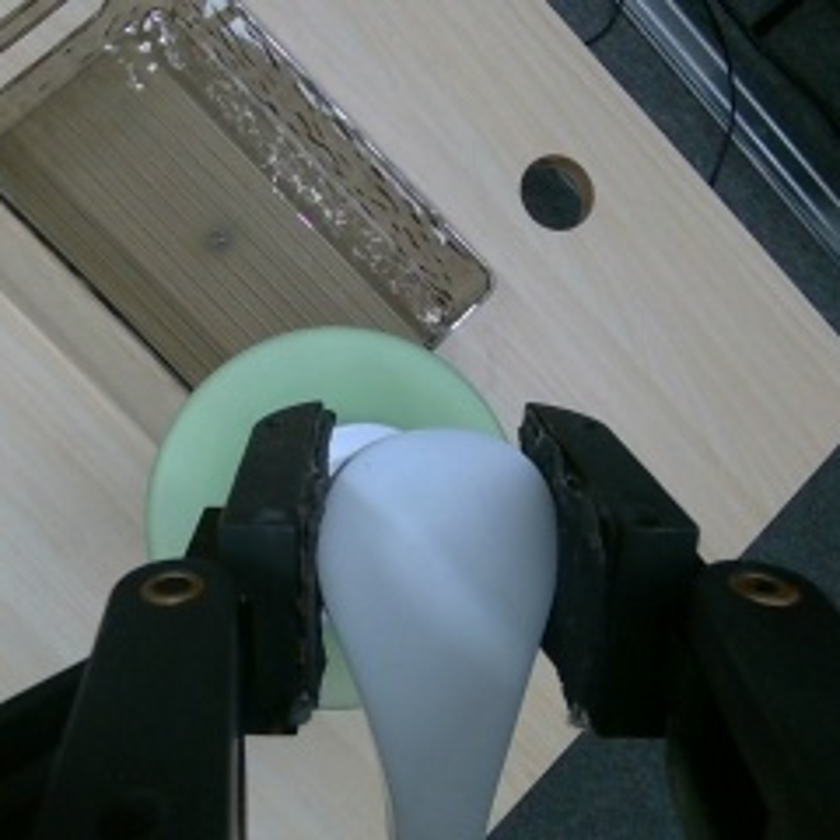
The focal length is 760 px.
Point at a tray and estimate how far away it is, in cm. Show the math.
Position in the image: (173, 155)
Edges: (98, 293), (310, 81)
Size in the image = √((310 − 98)² + (293 − 81)²) = 300 px
True size ≈ 16.8 cm
Distance = focal length × true size ÷ size in the image = 760 × 16.8 ÷ 300 = 42.6 cm
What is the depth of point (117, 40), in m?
0.45
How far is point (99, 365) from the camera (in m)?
0.43
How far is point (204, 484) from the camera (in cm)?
16.2
